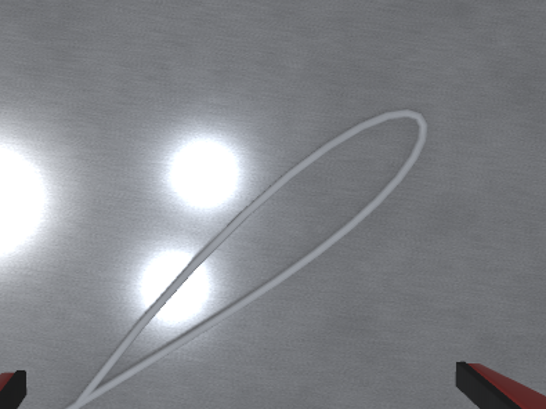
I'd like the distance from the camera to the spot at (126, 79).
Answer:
13.6 inches.
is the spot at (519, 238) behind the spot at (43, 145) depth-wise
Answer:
Yep.
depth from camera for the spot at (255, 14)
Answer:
13.8 inches.
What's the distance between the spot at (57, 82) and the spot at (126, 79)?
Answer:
1.8 inches.
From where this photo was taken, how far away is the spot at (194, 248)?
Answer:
14.5 inches.
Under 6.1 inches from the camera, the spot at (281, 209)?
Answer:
Nope.
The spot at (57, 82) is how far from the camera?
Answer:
13.3 inches.
